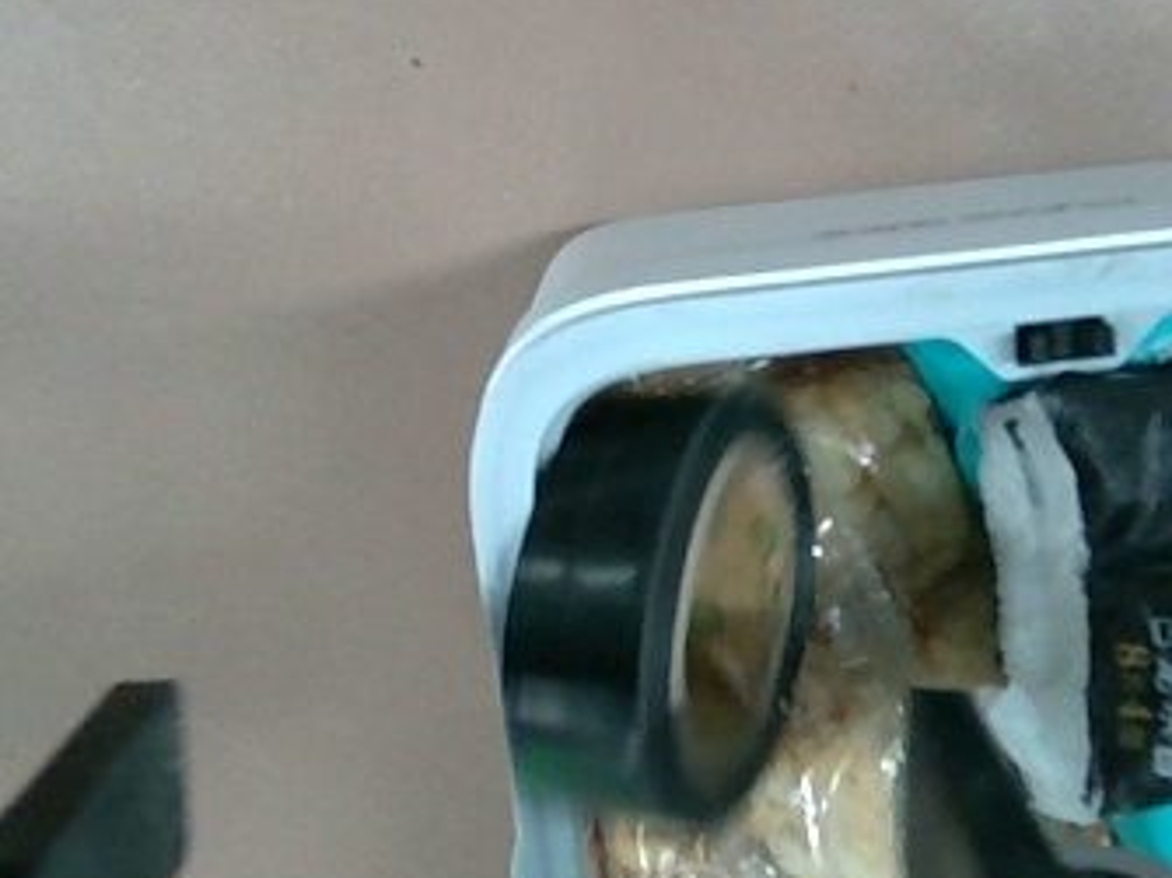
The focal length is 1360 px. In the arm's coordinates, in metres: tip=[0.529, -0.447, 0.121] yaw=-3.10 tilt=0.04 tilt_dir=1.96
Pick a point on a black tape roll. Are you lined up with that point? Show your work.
Black tape roll: pixel (659, 606)
Spot straight below the gripper: (541, 786)
Error right in the image ≈ 0.015 m
Error up in the image ≈ 0.025 m
Image right, in the arm's axes = (cos(yaw), sin(yaw)) = (cos(-3.10), sin(-3.10)) = (-0.999, -0.042)
Image up, in the arm's axes = (-sin(yaw), cos(yaw)) = (0.042, -0.999)
Move = error right × image right + error up × image up = 0.015 × (-0.999, -0.042) + 0.025 × (0.042, -0.999) = (-0.014, -0.026) m
New position = tip + move = (0.529, -0.447) + (-0.014, -0.026) = (0.515, -0.473) m
Length of the move = √((-0.014)² + (-0.026)²) = 0.030 m
Lined up (within 0.02 m)? 0.030 ≥ 0.02, so no
